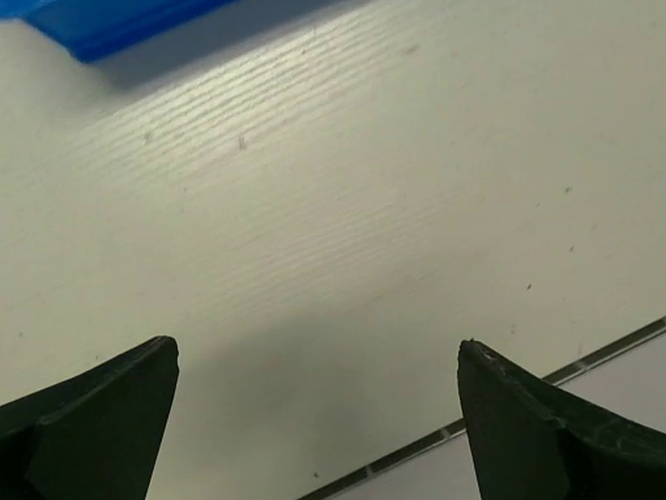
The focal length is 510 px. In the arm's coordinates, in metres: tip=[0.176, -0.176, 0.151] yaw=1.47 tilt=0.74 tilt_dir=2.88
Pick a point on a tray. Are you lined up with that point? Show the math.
Tray: pixel (95, 7)
Where the gripper would land if lowered vertically: (290, 283)
Gap right in the image ≈ -0.080 m
Gap up in the image ≈ 0.124 m
Image right, in the arm's axes = (cos(yaw), sin(yaw)) = (cos(1.47), sin(1.47)) = (0.101, 0.995)
Image up, in the arm's axes = (-sin(yaw), cos(yaw)) = (-0.995, 0.101)
Move = gap right × image right + gap up × image up = -0.080 × (0.101, 0.995) + 0.124 × (-0.995, 0.101) = (-0.131, -0.067) m
Target = tip + move = (0.176, -0.176) + (-0.131, -0.067) = (0.045, -0.243) m
Length of the move = √((-0.131)² + (-0.067)²) = 0.147 m
Lined up (within 0.02 m)? 0.147 ≥ 0.02, so no
